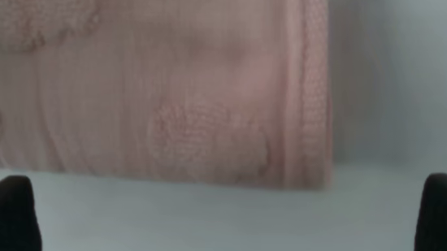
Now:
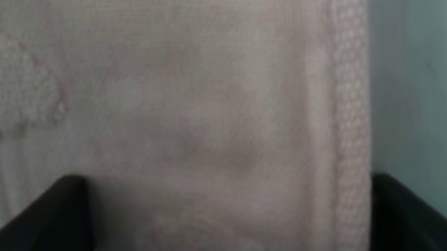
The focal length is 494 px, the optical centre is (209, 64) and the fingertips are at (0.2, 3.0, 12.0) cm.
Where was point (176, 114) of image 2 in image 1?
[187, 20]
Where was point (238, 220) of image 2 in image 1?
[229, 101]
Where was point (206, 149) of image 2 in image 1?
[206, 48]
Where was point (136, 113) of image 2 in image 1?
[156, 21]
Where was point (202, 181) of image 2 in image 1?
[203, 72]
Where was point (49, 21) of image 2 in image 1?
out of view
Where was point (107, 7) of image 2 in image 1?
out of view
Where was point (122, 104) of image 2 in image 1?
[145, 14]
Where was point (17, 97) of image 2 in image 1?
[62, 9]
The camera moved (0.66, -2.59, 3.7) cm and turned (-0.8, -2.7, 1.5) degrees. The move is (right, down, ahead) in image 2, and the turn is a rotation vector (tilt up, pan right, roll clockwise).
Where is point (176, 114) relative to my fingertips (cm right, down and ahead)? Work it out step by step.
In image 1: (187, 20)
Lens distortion: small
Without the rotation = (187, 20) rotated by (0.8, 2.7, -1.5) degrees = (209, 13)
Parallax in y = 13 - 114 = -101 px
Pixels from centre = 13 - 64 = -51 px
Depth = (focal length * move down - pixels from centre * move ahead) / parallax = (494 * (-2.59) - (-51) * 3.7) / (-101) = (-1279.46 - (-188.7)) / (-101) = -1090.76 / (-101) = 10.8 cm
Right of the camera = (x - centre x) * depth / focal length = (176 - 209) * 10.8 / 494 = -0.7 cm
Down from the camera = (y - centre y) * depth / focal length = (114 - 64) * 10.8 / 494 = 1.1 cm
Offset = (right, down, depth) - fingertips = (-0.7, 1.1, 10.8) - (0.2, 3.0, 12.0) = (-0.9, -1.9, -1.2) cm
Would the fingertips close on that exact spot? no
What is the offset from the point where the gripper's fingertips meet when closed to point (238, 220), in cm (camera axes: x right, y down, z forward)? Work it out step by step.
In image 1: (229, 101)
Lens distortion: small
Without the rotation = (229, 101) rotated by (0.8, 2.7, -1.5) degrees = (253, 93)
Parallax in y = 93 - 220 = -127 px
Pixels from centre = 93 - 64 = 29 px
Depth = (focal length * move down - pixels from centre * move ahead) / parallax = (494 * (-2.59) - 29 * 3.7) / (-127) = (-1279.46 - 107.3) / (-127) = -1386.76 / (-127) = 10.9 cm
Right of the camera = (x - centre x) * depth / focal length = (238 - 209) * 10.9 / 494 = 0.6 cm
Down from the camera = (y - centre y) * depth / focal length = (220 - 64) * 10.9 / 494 = 3.4 cm
Offset = (right, down, depth) - fingertips = (0.6, 3.4, 10.9) - (0.2, 3.0, 12.0) = (0.4, 0.4, -1.1) cm
Would the fingertips close on that exact spot? yes
